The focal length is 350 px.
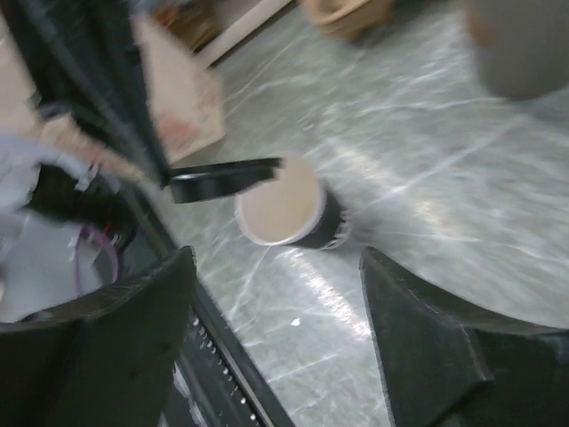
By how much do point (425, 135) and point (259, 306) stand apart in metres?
0.274

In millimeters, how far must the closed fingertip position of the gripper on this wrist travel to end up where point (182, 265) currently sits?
40

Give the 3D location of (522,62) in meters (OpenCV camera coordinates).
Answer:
(0.193, -0.124, 0.288)

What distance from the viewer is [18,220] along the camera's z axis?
0.847m

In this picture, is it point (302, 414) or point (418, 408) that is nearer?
point (418, 408)

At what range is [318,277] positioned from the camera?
1.298 feet

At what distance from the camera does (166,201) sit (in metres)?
0.575

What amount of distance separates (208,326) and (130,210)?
283 millimetres

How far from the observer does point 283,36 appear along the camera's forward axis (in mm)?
532

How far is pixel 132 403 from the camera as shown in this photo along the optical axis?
0.091 meters

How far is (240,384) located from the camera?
413 mm

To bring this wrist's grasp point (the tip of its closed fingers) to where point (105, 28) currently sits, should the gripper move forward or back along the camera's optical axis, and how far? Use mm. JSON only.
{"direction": "forward", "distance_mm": 45}

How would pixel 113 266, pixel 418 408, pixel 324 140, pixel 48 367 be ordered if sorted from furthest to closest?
pixel 113 266 → pixel 324 140 → pixel 418 408 → pixel 48 367

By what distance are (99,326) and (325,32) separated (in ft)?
1.423

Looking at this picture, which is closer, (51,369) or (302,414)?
(51,369)

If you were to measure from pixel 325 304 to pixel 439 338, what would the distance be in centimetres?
31.9

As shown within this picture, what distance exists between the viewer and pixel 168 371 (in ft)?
0.383

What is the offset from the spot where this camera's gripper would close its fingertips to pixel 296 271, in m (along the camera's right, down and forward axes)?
(0.012, 0.052, 0.264)

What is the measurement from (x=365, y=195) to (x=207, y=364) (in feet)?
0.947

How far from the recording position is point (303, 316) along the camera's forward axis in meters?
0.393

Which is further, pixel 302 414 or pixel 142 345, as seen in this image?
pixel 302 414

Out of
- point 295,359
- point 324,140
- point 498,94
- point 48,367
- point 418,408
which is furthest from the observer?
point 324,140

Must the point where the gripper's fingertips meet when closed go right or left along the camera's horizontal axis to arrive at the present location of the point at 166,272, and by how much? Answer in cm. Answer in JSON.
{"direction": "left", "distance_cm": 3.6}

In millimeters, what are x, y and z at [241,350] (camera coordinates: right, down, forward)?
(-61, 169, 424)

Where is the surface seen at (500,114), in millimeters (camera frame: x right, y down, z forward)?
(206, -95, 340)

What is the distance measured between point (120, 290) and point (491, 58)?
336 millimetres

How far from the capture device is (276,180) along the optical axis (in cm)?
31.6
